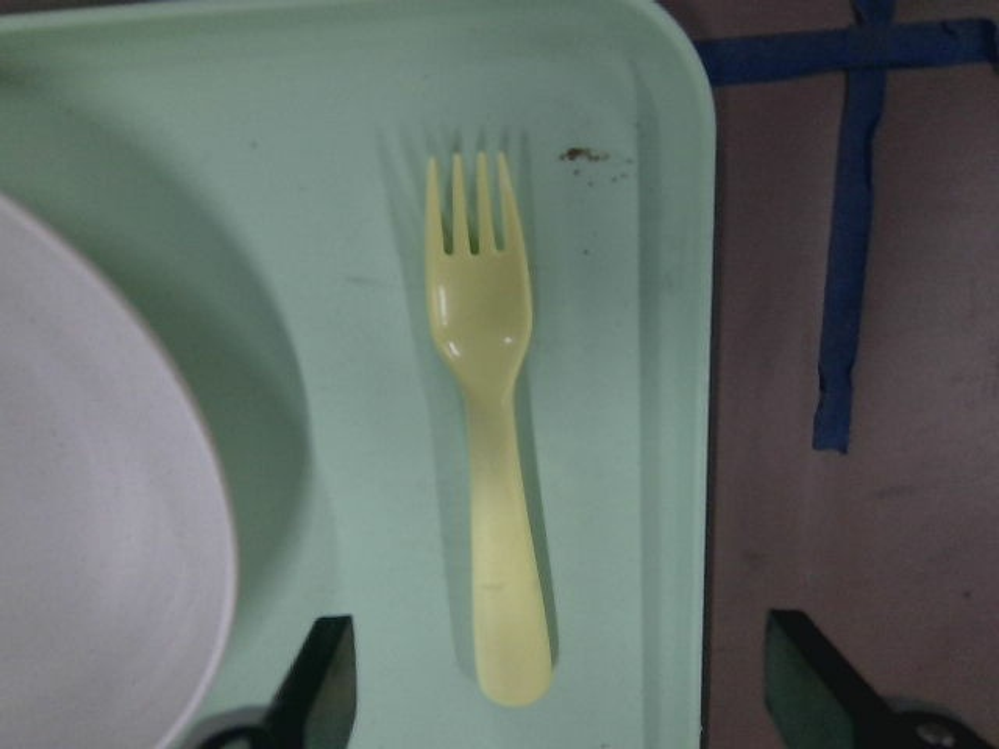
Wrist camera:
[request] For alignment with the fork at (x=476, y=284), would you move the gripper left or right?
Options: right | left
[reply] left
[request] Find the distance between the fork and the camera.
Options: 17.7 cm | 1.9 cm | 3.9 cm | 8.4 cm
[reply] 17.7 cm
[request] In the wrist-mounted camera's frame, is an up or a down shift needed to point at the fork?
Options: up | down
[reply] up
